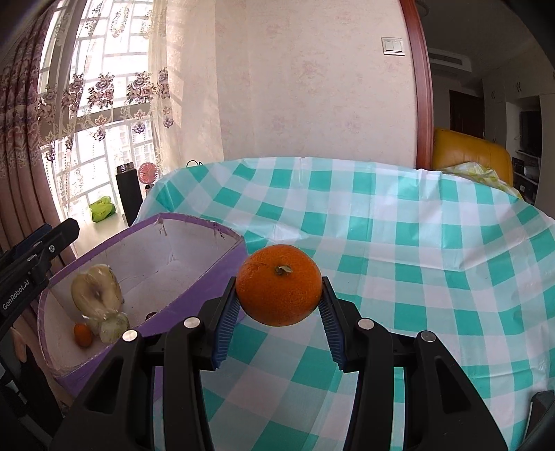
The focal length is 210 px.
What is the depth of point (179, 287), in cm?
36.3
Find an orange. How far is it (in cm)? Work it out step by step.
Location: (278, 284)
Opposite edges: (235, 285), (321, 285)
Span in the image = 321 − 235 = 86 px
Real span ≈ 4.3 cm
Distance = focal length × real span ÷ span in the image = 210 × 4.3 ÷ 86 = 10.5 cm
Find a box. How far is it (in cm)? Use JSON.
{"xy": [172, 262], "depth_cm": 43.4}
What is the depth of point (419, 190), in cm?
43.0
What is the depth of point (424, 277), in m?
0.331
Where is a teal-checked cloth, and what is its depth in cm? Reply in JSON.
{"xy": [453, 257], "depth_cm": 34.5}
